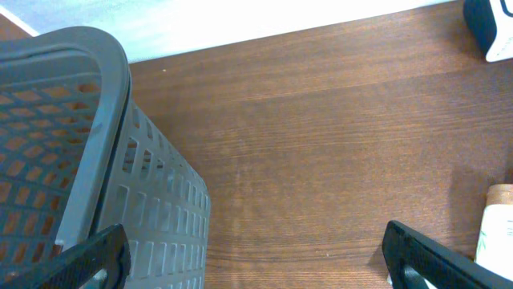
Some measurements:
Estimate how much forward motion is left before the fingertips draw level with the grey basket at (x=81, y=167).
5.1 cm
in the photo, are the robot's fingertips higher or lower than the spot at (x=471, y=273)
higher
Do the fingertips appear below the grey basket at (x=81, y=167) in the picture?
yes
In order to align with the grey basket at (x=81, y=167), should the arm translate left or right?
left
